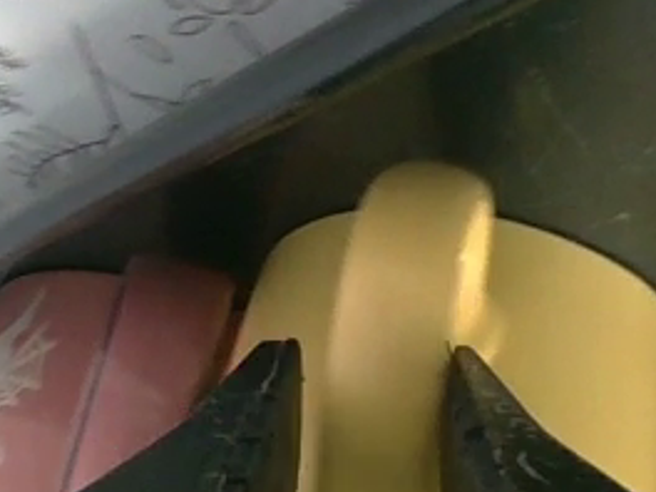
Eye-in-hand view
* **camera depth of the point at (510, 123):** 148 millimetres
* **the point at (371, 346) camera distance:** 137 millimetres
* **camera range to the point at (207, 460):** 97 millimetres
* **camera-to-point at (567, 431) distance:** 153 millimetres
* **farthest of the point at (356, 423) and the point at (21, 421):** The point at (21, 421)
